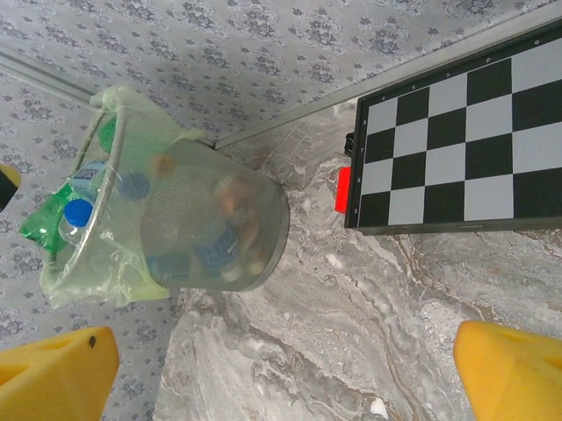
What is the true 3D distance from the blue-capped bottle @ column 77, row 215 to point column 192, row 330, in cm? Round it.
37
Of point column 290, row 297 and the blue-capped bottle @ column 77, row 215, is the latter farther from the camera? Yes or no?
No
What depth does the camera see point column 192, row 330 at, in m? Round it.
0.69
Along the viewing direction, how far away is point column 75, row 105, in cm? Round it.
71
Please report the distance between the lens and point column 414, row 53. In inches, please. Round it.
19
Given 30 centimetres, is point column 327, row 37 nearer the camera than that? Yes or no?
No
